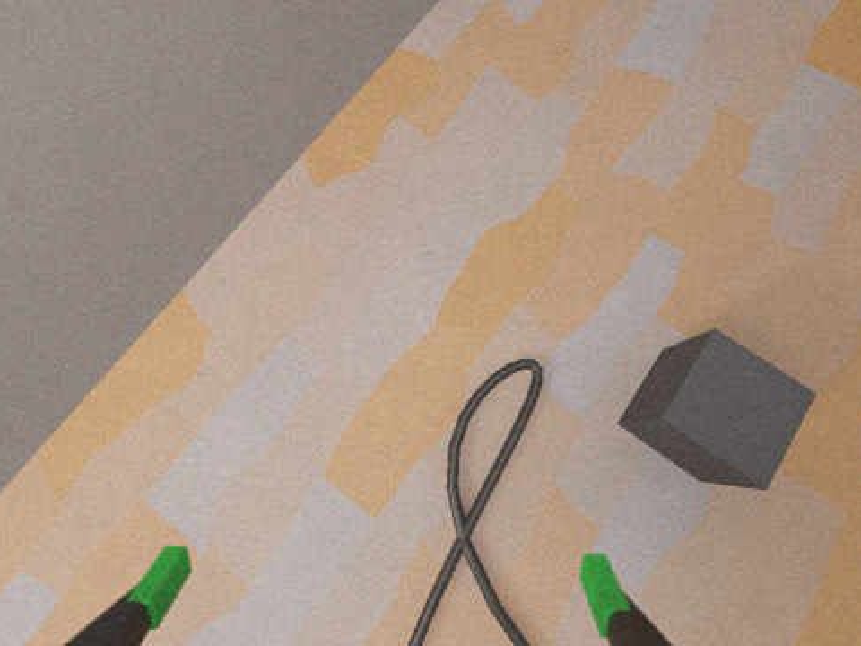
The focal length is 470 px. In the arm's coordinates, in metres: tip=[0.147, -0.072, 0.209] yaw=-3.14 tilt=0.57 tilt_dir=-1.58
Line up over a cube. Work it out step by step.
Cube: pixel (718, 411)
Where the gripper would land: (404, 500)
Gap right in the picture ≈ 0.143 m
Gap up in the picture ≈ 0.046 m
Picture right, in the arm's axes = (cos(yaw), sin(yaw)) = (cos(-3.14), sin(-3.14)) = (-1.000, -0.002)
Picture up, in the arm's axes = (-sin(yaw), cos(yaw)) = (0.002, -1.000)
Move = gap right × picture right + gap up × picture up = 0.143 × (-1.000, -0.002) + 0.046 × (0.002, -1.000) = (-0.143, -0.046) m
Goal = tip + move = (0.147, -0.072) + (-0.143, -0.046) = (0.004, -0.118) m
Distance to move = √((-0.143)² + (-0.046)²) = 0.150 m
Already lined up (within 0.02 m)? 0.150 ≥ 0.02, so no
